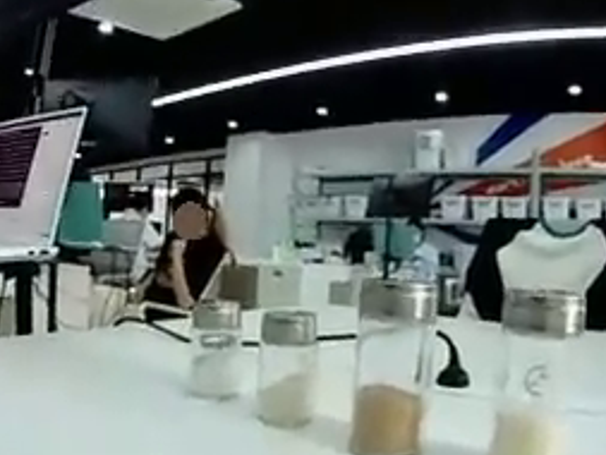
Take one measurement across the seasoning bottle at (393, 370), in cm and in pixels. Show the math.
Physical size ≈ 4.9 cm
Edges: (355, 367), (429, 373)
Size in the image = √((429 - 355)² + (373 - 367)²) = 74 px
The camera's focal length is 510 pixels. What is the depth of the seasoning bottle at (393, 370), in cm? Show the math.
Depth = focal length × physical size / size in the image = 510 × 4.9 / 74 = 33.8 cm
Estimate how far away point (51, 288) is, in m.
1.851
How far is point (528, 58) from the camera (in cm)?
423.0
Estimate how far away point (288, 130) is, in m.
5.883
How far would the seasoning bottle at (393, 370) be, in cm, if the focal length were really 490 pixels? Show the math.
Depth = focal length × physical size / size in the image = 490 × 4.9 / 74 = 32.4 cm
